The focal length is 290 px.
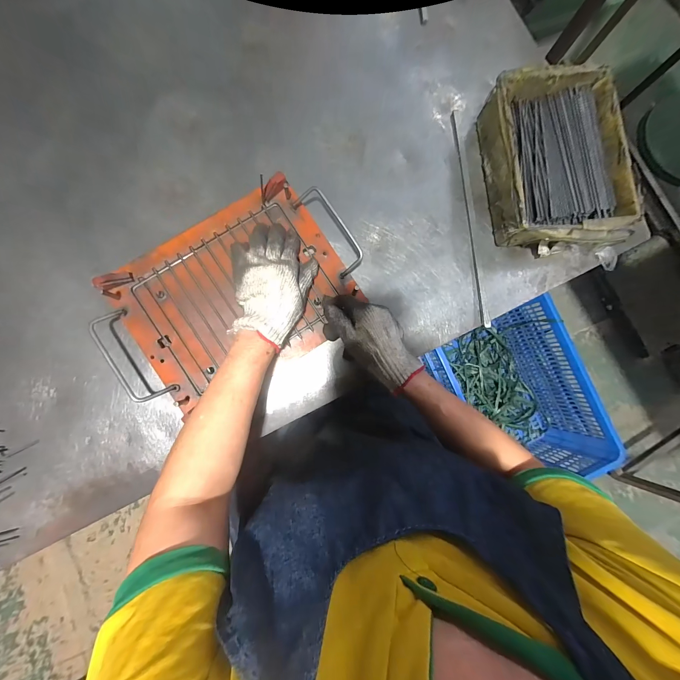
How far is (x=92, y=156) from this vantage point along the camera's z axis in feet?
1.47

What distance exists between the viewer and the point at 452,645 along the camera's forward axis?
0.16 m

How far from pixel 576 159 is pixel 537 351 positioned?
0.76 metres

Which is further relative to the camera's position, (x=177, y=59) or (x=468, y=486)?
(x=177, y=59)

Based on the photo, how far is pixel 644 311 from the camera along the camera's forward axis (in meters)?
1.24

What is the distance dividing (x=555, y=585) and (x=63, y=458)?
564 millimetres

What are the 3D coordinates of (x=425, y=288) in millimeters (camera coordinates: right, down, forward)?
(134, -82, 458)

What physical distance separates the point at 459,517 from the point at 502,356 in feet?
3.51

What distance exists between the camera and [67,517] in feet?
1.33

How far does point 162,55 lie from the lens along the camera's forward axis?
47.2cm

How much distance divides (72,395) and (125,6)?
62.1 cm

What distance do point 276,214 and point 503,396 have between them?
3.512 ft

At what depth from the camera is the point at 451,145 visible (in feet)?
1.57

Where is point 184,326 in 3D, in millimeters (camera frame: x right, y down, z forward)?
(-222, -19, 417)

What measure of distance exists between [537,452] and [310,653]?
1183 mm

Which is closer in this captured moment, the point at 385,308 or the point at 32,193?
the point at 385,308

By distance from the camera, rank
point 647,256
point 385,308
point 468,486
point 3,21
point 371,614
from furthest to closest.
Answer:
point 647,256 > point 3,21 > point 385,308 > point 468,486 > point 371,614

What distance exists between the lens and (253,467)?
49.4 cm

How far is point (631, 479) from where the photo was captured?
1010 mm

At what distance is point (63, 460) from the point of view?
406 mm

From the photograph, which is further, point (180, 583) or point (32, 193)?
point (32, 193)

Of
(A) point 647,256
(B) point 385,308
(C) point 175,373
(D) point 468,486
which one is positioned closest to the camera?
(D) point 468,486

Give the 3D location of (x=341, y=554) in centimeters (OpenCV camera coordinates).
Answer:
(0.1, 15.6, 21.3)
